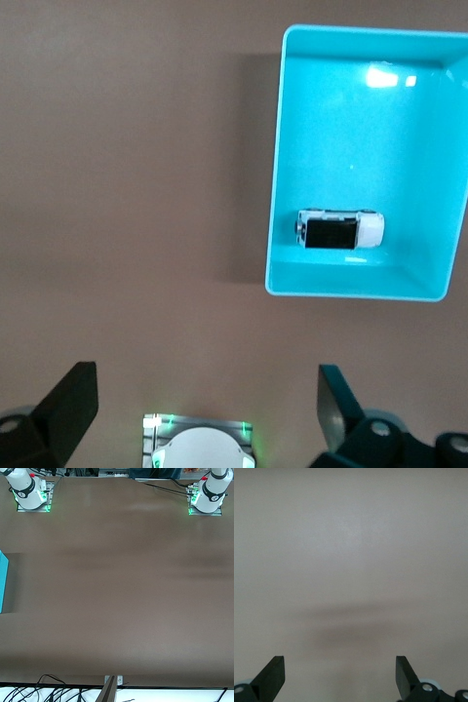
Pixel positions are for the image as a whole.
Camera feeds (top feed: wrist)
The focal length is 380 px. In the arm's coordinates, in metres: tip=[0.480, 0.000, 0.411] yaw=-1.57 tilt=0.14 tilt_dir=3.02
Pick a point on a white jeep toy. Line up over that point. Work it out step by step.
White jeep toy: at (340, 231)
Going straight down, the gripper lands at: (229, 206)
Error right in the picture ≈ 0.153 m
Error up in the picture ≈ -0.028 m
Picture right, in the arm's axes = (cos(yaw), sin(yaw)) = (cos(-1.57), sin(-1.57)) = (0.001, -1.000)
Picture up, in the arm's axes = (-sin(yaw), cos(yaw)) = (1.000, 0.001)
Move = error right × picture right + error up × picture up = 0.153 × (0.001, -1.000) + (-0.028) × (1.000, 0.001) = (-0.028, -0.153) m
Target = tip + move = (0.480, 0.000) + (-0.028, -0.153) = (0.452, -0.153) m
Distance to move = √((-0.028)² + (-0.153)²) = 0.156 m
Lined up to begin with (within 0.02 m)? 0.156 ≥ 0.02, so no
